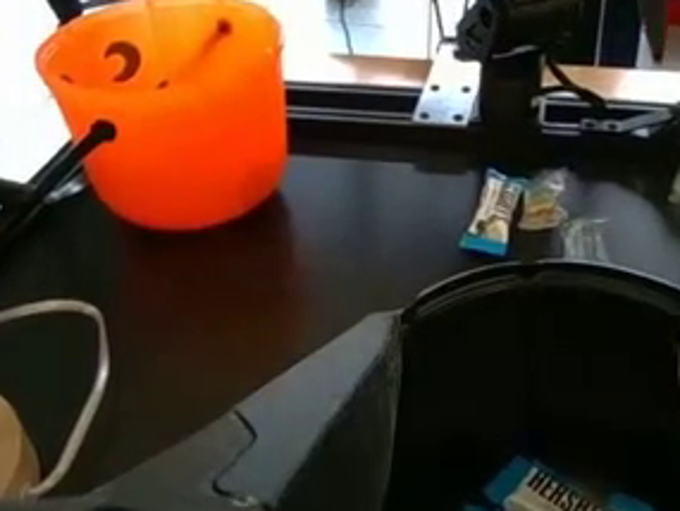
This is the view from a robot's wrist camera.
Prompt: Nearer to camera: pixel column 170, row 388, or pixel column 492, row 414?
Response: Pixel column 492, row 414

Prompt: distance from camera to pixel column 20, row 395? Measure in centimetres.
Response: 49.9 cm

Prompt: Tell me by how much pixel column 320, row 142 is farther from the camera than pixel column 180, row 416. Measure in centimetres.
Response: 22.8 cm

Prompt: depth from camera for pixel column 382, row 180
Measure in centimetres.
Response: 64.5 cm

Prompt: Is pixel column 58, row 173 less than 100 cm out from the lens? Yes or no?
Response: Yes

